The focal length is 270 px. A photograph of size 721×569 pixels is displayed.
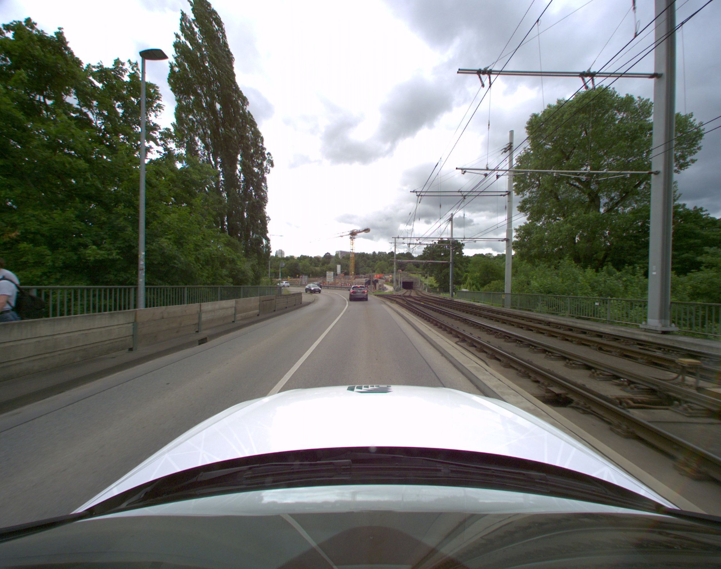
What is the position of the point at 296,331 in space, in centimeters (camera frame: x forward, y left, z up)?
(883, 228, -158)

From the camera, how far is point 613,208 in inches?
1220

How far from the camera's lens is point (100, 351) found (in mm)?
4786

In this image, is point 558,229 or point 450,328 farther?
point 558,229

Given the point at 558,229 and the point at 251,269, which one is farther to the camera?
the point at 558,229

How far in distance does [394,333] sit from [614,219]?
3395 centimetres

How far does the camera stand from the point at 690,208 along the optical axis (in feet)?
92.2

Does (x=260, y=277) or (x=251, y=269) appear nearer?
(x=251, y=269)

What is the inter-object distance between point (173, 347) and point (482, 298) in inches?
892

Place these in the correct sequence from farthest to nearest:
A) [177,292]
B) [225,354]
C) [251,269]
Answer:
[251,269] > [177,292] > [225,354]

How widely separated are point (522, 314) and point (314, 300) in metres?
19.0

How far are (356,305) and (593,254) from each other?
30734 millimetres

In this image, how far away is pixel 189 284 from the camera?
11.6 m

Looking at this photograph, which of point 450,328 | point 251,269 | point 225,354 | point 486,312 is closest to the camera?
point 225,354

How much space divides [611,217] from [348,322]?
109ft

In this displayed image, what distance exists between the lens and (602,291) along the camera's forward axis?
61.9 feet

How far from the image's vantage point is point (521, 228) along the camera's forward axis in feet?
116

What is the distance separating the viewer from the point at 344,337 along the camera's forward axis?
7965 millimetres

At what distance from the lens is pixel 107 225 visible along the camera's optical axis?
9673 mm

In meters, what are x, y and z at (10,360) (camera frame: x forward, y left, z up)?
(3.59, 4.72, -1.02)

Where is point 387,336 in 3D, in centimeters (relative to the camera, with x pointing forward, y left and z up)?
(793, -65, -156)

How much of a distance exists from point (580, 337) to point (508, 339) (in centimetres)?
195

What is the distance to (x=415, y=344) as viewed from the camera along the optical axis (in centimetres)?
680
